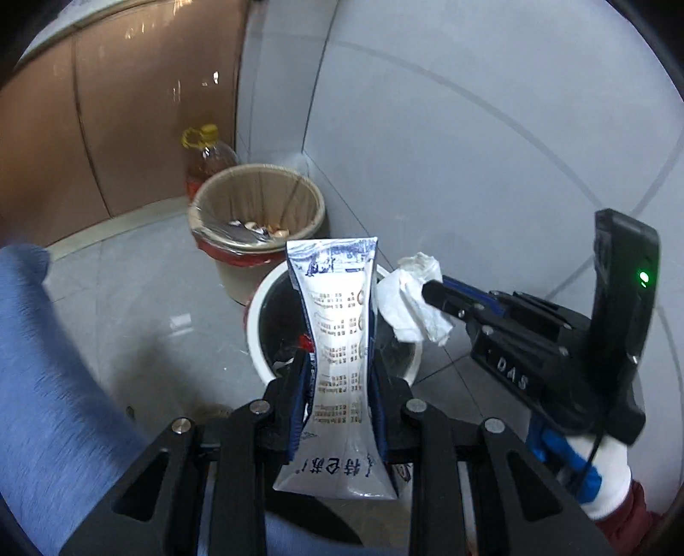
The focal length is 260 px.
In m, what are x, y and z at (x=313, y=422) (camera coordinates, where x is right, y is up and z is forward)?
(-0.010, -0.053, 0.093)

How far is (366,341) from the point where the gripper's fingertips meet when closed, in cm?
2.3

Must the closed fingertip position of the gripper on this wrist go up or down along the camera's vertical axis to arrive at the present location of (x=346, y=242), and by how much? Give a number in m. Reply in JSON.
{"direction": "up", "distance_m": 0.058}

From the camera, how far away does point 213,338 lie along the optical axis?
22.77 inches

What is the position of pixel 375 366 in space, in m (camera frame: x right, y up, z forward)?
(0.015, -0.033, 0.104)

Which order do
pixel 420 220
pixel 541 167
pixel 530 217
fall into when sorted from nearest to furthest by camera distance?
pixel 541 167
pixel 530 217
pixel 420 220

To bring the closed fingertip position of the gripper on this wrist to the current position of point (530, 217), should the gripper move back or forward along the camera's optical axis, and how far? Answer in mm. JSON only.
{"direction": "forward", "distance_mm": 74}

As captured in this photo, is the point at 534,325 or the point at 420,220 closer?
the point at 534,325

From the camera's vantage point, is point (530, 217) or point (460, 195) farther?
point (460, 195)

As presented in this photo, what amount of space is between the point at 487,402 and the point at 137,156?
0.952 metres

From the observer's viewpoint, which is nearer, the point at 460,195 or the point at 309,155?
the point at 460,195

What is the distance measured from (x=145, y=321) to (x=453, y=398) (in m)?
0.722

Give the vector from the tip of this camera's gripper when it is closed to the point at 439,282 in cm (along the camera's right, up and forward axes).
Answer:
(7.1, 3.8, 4.6)

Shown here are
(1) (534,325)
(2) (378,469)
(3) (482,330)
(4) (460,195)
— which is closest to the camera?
(2) (378,469)

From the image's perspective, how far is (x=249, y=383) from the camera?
54.6 centimetres

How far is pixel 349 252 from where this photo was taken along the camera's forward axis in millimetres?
134

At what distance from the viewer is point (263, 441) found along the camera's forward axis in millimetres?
65

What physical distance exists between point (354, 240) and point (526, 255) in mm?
205

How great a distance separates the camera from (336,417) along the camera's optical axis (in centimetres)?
9.3

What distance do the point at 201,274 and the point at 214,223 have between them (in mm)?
275

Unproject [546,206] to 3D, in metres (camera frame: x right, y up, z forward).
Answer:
(0.197, 0.076, 0.185)

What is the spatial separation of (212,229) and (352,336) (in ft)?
1.305

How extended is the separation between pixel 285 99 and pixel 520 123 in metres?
0.474

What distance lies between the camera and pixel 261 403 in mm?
76

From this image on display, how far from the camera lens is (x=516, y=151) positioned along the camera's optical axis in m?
0.192

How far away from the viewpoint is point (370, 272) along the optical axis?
129mm

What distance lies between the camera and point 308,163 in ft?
1.908
